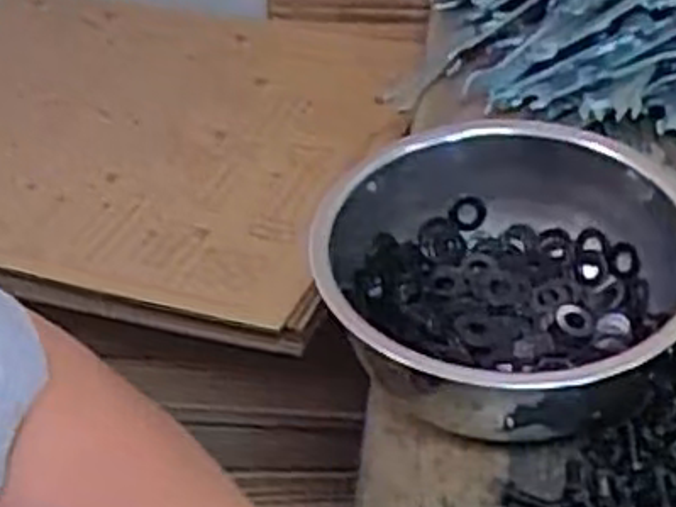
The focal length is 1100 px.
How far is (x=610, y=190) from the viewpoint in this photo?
0.526 m

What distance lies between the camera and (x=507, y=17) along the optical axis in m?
0.685

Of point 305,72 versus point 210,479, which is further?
point 305,72

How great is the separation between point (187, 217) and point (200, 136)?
3.41 inches

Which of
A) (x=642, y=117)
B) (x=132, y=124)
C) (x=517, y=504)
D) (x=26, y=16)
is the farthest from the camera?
(x=26, y=16)

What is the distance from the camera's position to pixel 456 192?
561 millimetres

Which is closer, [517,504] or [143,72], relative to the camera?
[517,504]

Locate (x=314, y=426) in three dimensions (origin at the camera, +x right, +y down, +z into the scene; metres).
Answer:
(-0.016, 0.120, 0.766)

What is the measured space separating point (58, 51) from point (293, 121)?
8.15 inches

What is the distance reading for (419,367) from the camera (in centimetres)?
42.9

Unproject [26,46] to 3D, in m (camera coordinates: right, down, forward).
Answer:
(-0.237, -0.158, 0.840)

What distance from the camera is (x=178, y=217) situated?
0.688 metres

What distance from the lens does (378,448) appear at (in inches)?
19.27

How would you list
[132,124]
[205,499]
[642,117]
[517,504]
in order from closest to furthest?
1. [205,499]
2. [517,504]
3. [642,117]
4. [132,124]

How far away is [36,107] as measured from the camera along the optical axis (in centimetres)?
77.9

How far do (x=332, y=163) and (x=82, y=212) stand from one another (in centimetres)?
16.0

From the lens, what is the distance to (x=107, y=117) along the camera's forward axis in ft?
2.524

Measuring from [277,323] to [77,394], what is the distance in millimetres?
251

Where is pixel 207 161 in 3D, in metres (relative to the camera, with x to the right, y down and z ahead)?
(-0.087, -0.061, 0.736)

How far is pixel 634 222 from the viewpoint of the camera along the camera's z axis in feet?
1.728

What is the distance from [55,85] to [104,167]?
4.42 inches

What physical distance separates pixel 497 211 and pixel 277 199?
17.7 centimetres

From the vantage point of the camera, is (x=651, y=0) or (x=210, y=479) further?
(x=651, y=0)
